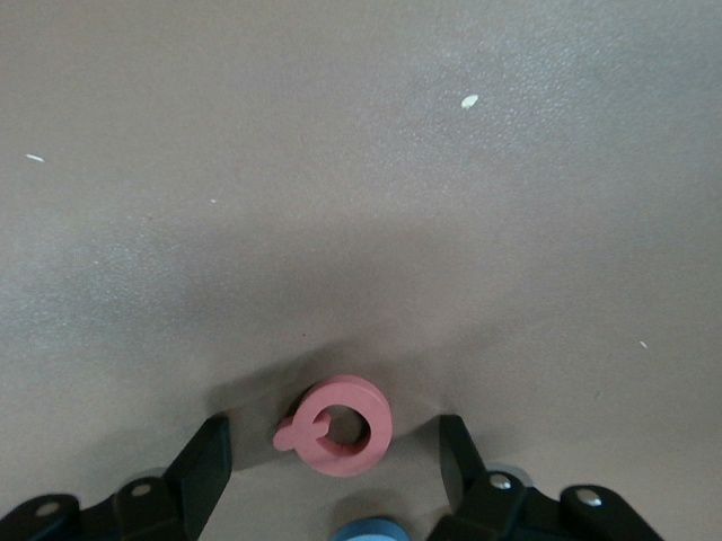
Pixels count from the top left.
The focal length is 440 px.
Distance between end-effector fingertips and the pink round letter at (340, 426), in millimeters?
around 16 mm

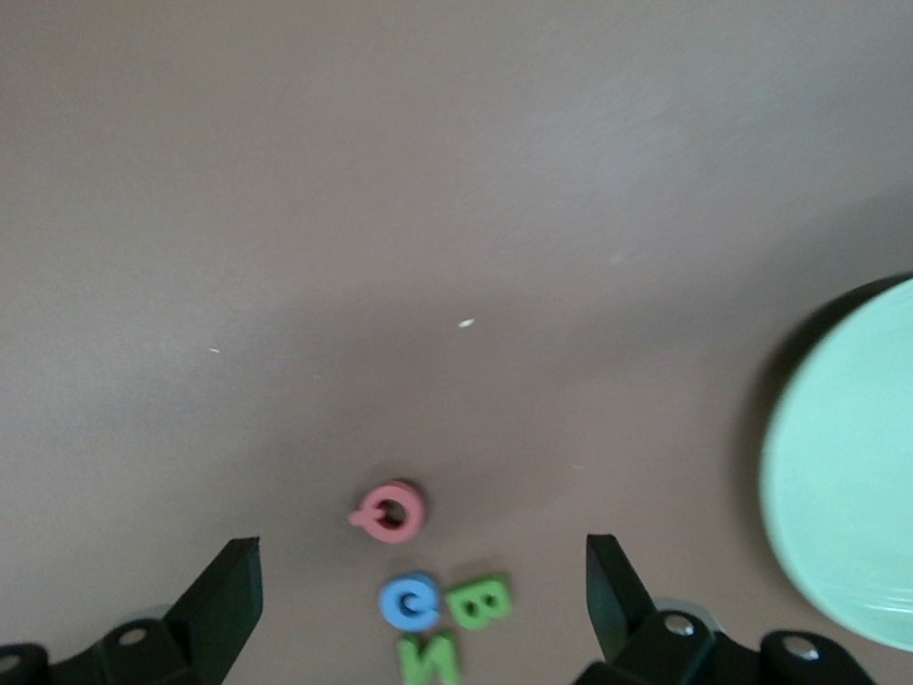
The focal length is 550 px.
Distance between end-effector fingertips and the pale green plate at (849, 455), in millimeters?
around 242 mm

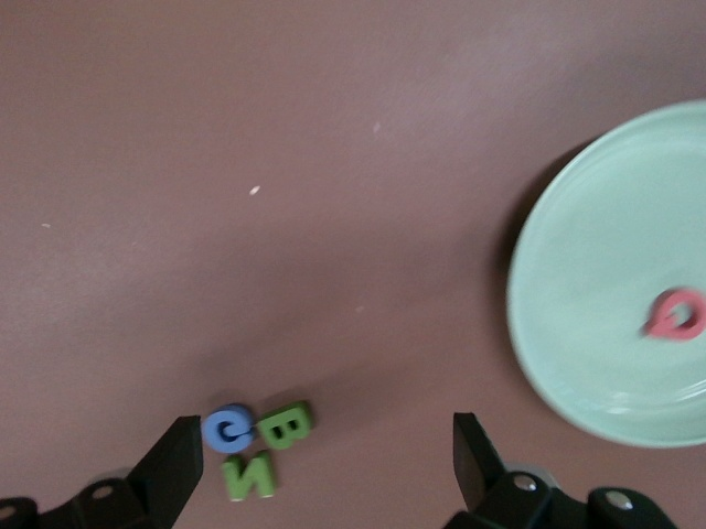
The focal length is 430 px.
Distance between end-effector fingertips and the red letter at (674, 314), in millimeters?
around 233 mm

